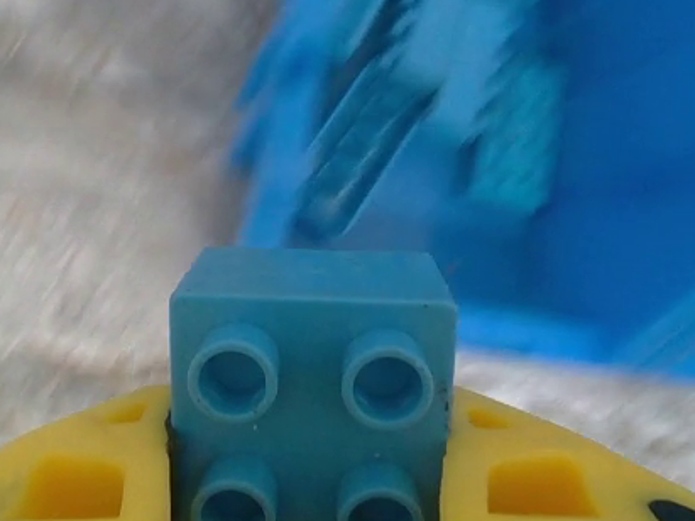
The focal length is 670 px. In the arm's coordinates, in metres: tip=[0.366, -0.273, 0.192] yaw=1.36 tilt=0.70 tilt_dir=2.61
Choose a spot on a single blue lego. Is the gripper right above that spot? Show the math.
Single blue lego: at (311, 367)
Going straight down, the gripper lands at: (303, 431)
Gap right in the image ≈ -0.005 m
Gap up in the image ≈ 0.010 m
Image right, in the arm's axes = (cos(yaw), sin(yaw)) = (cos(1.36), sin(1.36)) = (0.209, 0.978)
Image up, in the arm's axes = (-sin(yaw), cos(yaw)) = (-0.978, 0.209)
Move = gap right * image right + gap up * image up = -0.005 * (0.209, 0.978) + 0.010 * (-0.978, 0.209) = (-0.011, -0.003) m
Target = tip + move = (0.366, -0.273) + (-0.011, -0.003) = (0.355, -0.276) m
Distance to move = sqrt((-0.011)^2 + (-0.003)^2) = 0.011 m
Lined up (within 0.02 m)? 0.011 < 0.02, so yes
